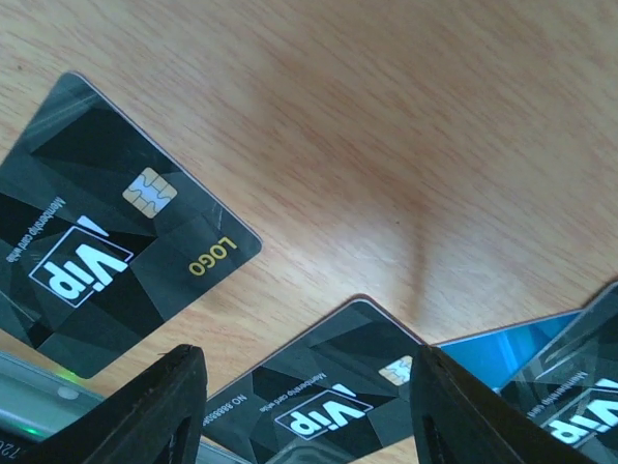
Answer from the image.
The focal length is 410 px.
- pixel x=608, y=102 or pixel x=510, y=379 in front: pixel x=608, y=102
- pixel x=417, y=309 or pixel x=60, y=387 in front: pixel x=417, y=309
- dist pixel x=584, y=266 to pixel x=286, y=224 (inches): 2.6
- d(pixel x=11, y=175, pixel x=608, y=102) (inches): 4.8
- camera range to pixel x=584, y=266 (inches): 3.5
